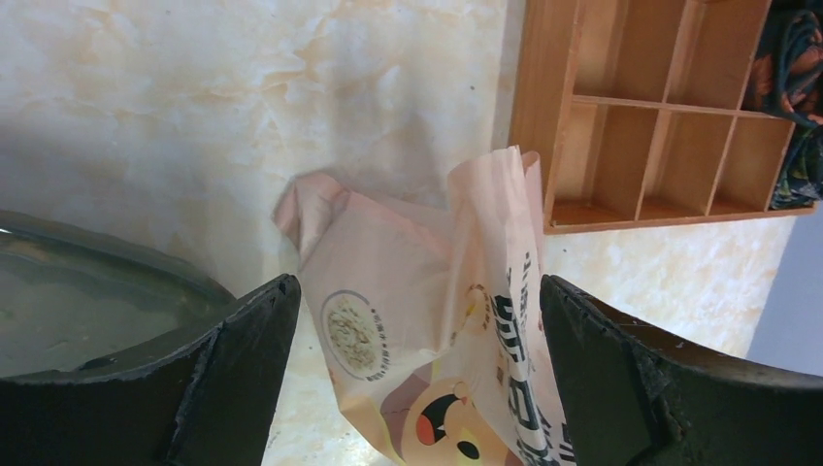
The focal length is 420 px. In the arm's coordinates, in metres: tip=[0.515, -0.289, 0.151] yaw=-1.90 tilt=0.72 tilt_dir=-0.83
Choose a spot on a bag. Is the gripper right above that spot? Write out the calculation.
Bag: at (418, 276)
Where the gripper would land: (362, 237)
Offset right in the picture ≈ 0.018 m
Offset up in the picture ≈ -0.014 m
Picture right, in the arm's axes = (cos(yaw), sin(yaw)) = (cos(-1.90), sin(-1.90)) = (-0.323, -0.946)
Picture up, in the arm's axes = (-sin(yaw), cos(yaw)) = (0.946, -0.323)
Move = offset right · picture right + offset up · picture up = 0.018 · (-0.323, -0.946) + (-0.014) · (0.946, -0.323) = (-0.019, -0.013) m
Goal = tip + move = (0.515, -0.289) + (-0.019, -0.013) = (0.496, -0.302) m
Distance to move = √((-0.019)² + (-0.013)²) = 0.023 m
Lined up (within 0.02 m)? 0.023 ≥ 0.02, so no
